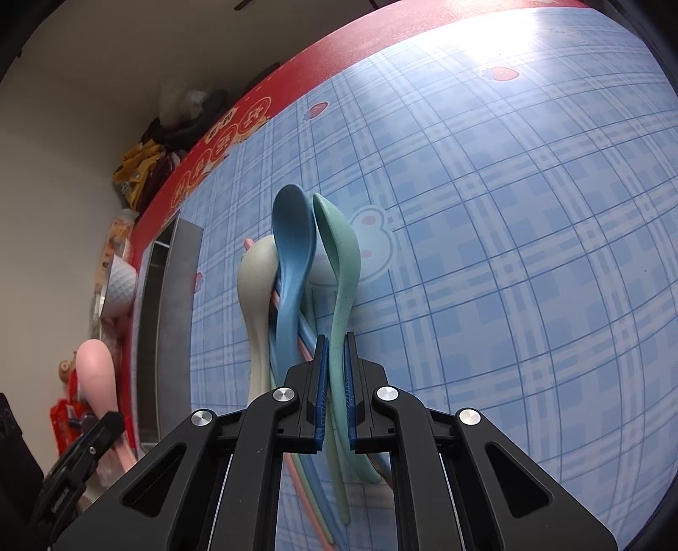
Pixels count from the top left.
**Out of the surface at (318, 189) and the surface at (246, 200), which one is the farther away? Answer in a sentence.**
Between the surface at (246, 200) and the surface at (318, 189), the one that lies farther from the camera is the surface at (246, 200).

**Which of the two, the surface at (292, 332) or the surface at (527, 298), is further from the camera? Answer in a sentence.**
Between the surface at (292, 332) and the surface at (527, 298), the object deeper in the scene is the surface at (292, 332).

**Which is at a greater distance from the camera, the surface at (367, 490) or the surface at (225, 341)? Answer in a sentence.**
In this photo, of the surface at (367, 490) and the surface at (225, 341), the more distant one is the surface at (225, 341).

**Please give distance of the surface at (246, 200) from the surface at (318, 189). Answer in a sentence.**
The distance of the surface at (246, 200) from the surface at (318, 189) is about 9.6 centimetres.

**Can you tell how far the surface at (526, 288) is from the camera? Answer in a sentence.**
The distance between the lens and the surface at (526, 288) is 9.4 centimetres.

